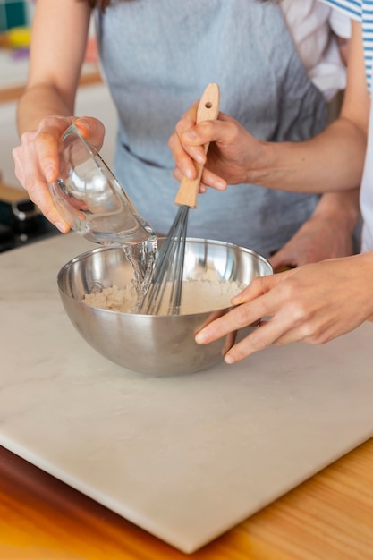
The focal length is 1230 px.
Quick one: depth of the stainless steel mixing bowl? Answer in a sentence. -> The photo places the stainless steel mixing bowl at a depth of 1102 mm.
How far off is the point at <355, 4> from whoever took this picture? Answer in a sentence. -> The photo places the point at <355, 4> at a depth of 1404 mm.
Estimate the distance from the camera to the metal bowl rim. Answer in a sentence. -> The distance from the camera to the metal bowl rim is 1310 mm.
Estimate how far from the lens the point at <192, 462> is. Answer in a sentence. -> The point at <192, 462> sits 1041 mm from the camera.
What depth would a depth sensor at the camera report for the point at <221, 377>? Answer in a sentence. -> The point at <221, 377> appears at a camera distance of 1175 mm.
